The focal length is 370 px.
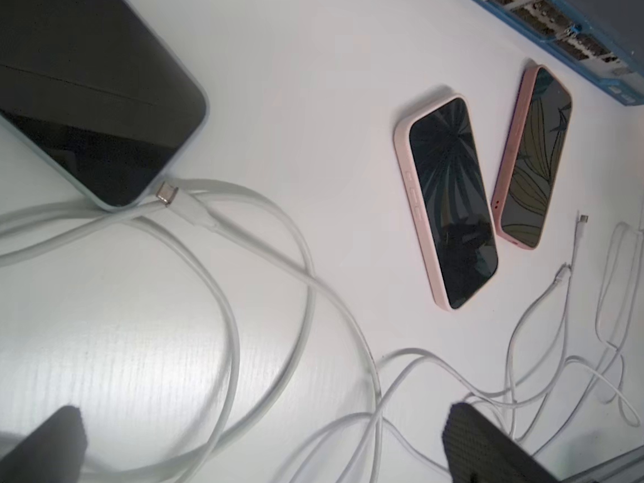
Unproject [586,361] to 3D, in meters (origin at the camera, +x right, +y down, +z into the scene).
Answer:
(0.305, 0.129, 0.509)

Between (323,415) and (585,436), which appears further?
(585,436)

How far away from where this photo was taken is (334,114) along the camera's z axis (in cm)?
23.8

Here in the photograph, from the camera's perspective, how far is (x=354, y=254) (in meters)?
0.263

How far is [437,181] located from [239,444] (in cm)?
21.4

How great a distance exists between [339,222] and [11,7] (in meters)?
0.199

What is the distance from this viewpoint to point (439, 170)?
29.0cm

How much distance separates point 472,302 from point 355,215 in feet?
0.511

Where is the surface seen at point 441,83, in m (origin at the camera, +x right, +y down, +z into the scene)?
(0.090, -0.115, 0.297)

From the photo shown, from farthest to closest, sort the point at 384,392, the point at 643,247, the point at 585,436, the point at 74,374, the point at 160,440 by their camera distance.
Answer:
1. the point at 643,247
2. the point at 585,436
3. the point at 384,392
4. the point at 160,440
5. the point at 74,374

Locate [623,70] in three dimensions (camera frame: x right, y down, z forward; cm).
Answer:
(29.7, -16.3, 41.4)

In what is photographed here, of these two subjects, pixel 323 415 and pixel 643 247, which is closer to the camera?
pixel 323 415

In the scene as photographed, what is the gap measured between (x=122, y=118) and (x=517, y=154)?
1.080 ft

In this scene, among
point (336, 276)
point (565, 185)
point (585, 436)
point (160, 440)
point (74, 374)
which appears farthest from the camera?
point (585, 436)

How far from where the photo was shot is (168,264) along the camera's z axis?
185 millimetres

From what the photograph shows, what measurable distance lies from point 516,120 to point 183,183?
1.013 feet

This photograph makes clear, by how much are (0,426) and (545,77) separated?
461mm

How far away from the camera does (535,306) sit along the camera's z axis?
417 millimetres

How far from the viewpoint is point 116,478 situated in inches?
7.19

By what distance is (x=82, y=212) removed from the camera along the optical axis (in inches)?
6.18

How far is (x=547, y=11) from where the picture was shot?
1.061 feet

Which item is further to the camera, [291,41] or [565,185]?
[565,185]

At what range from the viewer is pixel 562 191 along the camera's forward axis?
42.9 cm
